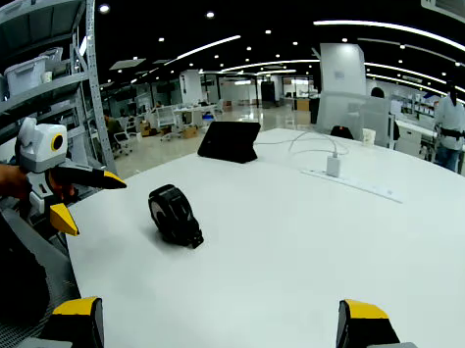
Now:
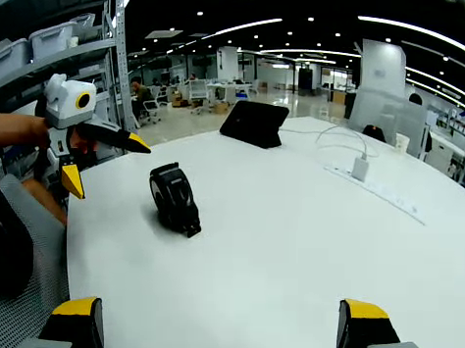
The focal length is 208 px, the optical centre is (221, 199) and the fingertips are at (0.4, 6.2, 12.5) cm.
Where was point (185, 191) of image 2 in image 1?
[186, 206]
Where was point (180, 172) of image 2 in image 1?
[178, 190]
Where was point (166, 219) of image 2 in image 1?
[169, 235]
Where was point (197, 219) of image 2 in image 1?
[198, 231]
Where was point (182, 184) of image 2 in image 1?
[183, 201]
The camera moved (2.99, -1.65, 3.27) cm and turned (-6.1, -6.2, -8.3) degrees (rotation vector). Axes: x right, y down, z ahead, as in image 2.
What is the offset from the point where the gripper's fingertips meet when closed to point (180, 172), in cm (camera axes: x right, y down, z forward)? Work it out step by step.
Same point in image 1: (178, 190)
Lens distortion: small
Without the rotation = (178, 190) rotated by (6.1, 6.2, 8.3) degrees = (204, 164)
Disparity in x = 204 - 180 = 24 px
Pixels from centre = 204 - 221 = -17 px
Depth = (focal length × move right - pixels from centre × move ahead) / disparity = (208 × 2.99 - (-17) × 3.27) / 24 = (621.92 - (-55.59)) / 24 = 677.51 / 24 = 28.2 cm
Right of the camera = (x - centre x) × depth / focal length = (180 - 221) × 28.2 / 208 = -5.6 cm
Down from the camera = (y - centre y) × depth / focal length = (172 - 199) × 28.2 / 208 = -3.7 cm
From the fingertips = (right, down, depth) - fingertips = (-5.6, -3.7, 28.2) - (0.4, 6.2, 12.5) = (-6.0, -9.9, 15.7) cm
Is that point where the fingertips would close? no
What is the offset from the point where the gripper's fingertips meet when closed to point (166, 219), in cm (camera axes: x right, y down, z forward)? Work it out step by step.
Same point in image 1: (169, 235)
Lens distortion: small
Without the rotation = (169, 235) rotated by (6.1, 6.2, 8.3) degrees = (190, 206)
Disparity in x = 190 - 166 = 24 px
Pixels from centre = 190 - 221 = -31 px
Depth = (focal length × move right - pixels from centre × move ahead) / disparity = (208 × 2.99 - (-31) × 3.27) / 24 = (621.92 - (-101.37)) / 24 = 723.29 / 24 = 30.1 cm
Right of the camera ≈ -8.2 cm
Down from the camera ≈ 3.0 cm
From the fingertips = (right, down, depth) - fingertips = (-8.2, 3.0, 30.1) - (0.4, 6.2, 12.5) = (-8.6, -3.2, 17.6) cm
Is that point where the fingertips would close? no
